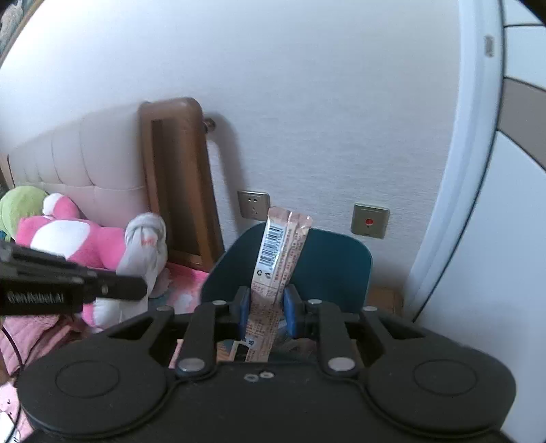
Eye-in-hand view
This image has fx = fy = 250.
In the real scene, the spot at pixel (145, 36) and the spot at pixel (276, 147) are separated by 0.448 m, point to point.
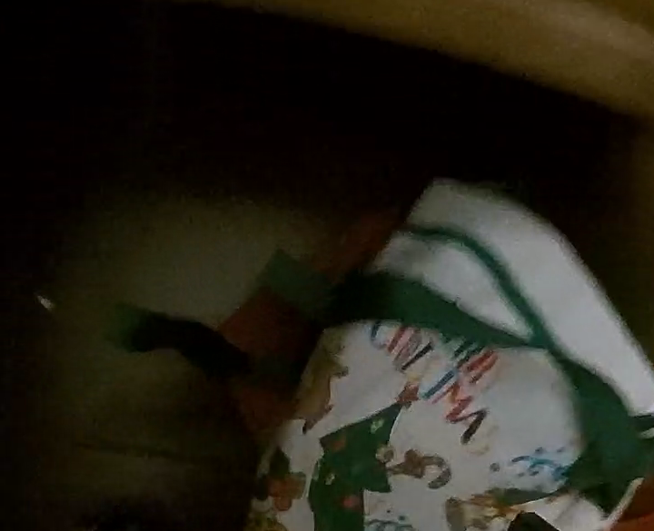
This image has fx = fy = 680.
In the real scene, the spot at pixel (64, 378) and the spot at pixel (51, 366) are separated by 0.005 m, point to point.
